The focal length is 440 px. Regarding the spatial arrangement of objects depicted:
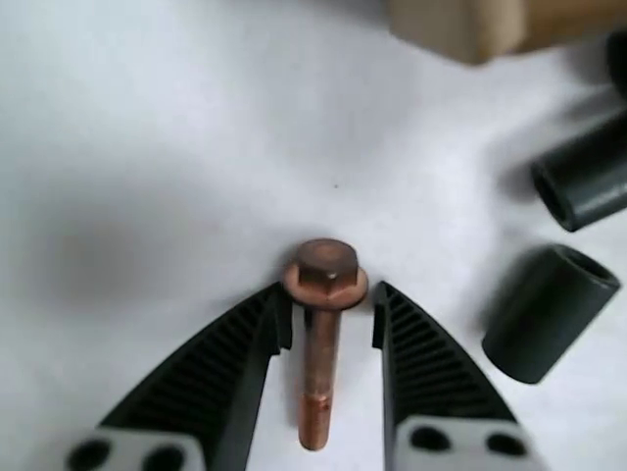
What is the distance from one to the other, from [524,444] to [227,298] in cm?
7.8

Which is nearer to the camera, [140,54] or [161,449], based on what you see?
[161,449]

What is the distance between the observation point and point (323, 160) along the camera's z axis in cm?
10.5

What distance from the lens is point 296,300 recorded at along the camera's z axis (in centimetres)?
11.2

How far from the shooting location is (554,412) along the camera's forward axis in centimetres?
14.8

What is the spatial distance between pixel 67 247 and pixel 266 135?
0.194 feet

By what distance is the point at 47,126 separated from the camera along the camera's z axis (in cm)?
9.9

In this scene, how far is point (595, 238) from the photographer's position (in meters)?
0.117

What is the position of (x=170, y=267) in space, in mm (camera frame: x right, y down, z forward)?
(-38, 8, 116)

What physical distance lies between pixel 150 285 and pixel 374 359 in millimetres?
68

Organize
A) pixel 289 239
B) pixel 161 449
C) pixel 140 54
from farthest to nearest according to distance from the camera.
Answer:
pixel 289 239 → pixel 140 54 → pixel 161 449

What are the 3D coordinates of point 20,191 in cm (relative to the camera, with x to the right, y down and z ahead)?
(-7.0, -1.0, 10.5)

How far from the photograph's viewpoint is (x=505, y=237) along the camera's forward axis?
0.381 ft

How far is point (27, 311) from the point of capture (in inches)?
4.77

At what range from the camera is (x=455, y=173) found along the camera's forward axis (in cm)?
10.7

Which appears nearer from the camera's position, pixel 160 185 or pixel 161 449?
pixel 161 449

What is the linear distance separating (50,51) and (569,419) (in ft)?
0.600
